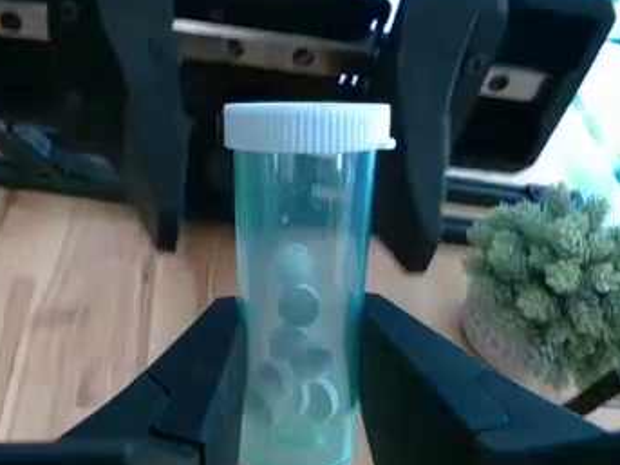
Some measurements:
Range to the white cap located at column 308, row 127 in mm? Tell me briefly. I'd estimate 89mm.
I'd like the real length of the white cap located at column 308, row 127, please. In mm, please. Tell me briefly. I make the white cap located at column 308, row 127 about 26mm.
